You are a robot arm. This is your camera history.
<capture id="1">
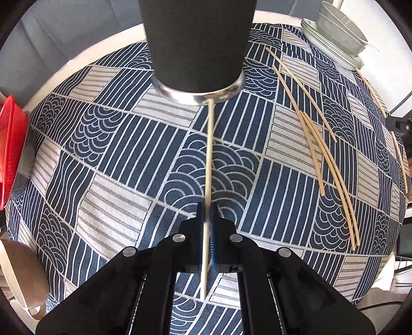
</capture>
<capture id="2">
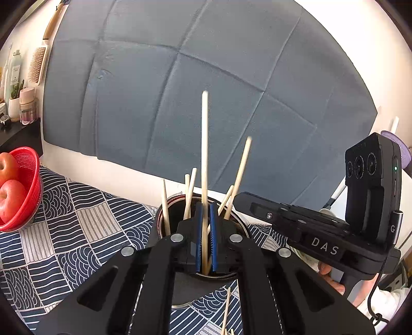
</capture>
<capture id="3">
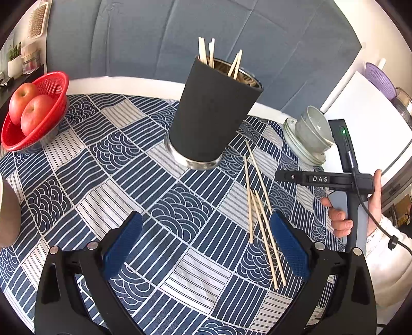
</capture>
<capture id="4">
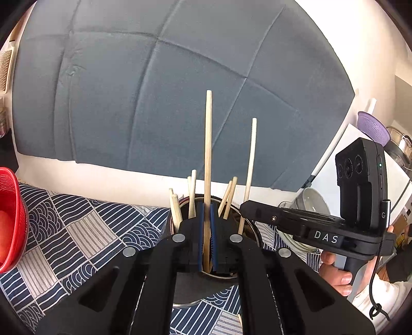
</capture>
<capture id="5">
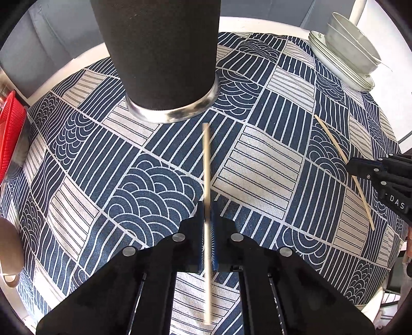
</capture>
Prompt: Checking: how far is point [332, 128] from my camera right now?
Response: about 16.5 centimeters

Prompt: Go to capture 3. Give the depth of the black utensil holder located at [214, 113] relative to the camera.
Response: about 20.0 centimeters

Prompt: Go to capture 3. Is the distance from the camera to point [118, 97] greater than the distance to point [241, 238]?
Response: yep

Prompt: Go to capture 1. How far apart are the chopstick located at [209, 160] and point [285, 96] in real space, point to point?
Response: about 13.4 centimeters

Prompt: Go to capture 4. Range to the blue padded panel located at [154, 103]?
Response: about 29.1 centimeters

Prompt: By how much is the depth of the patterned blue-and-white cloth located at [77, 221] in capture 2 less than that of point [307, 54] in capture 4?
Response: 8.1 centimeters

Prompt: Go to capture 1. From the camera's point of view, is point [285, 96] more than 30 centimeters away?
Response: nope

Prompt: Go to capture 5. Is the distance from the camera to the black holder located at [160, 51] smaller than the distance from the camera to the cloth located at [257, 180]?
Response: yep

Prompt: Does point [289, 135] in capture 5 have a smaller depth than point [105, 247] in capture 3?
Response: nope

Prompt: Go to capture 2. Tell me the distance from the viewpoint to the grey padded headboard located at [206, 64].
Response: about 27.8 centimeters

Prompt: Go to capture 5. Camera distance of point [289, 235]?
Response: about 12.2 centimeters

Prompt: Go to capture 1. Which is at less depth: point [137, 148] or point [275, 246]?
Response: point [275, 246]

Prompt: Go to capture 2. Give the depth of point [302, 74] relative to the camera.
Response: about 29.6 centimeters

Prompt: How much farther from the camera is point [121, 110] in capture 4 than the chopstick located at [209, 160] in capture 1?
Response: 13.4 centimeters

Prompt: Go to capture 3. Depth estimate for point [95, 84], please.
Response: about 34.1 centimeters

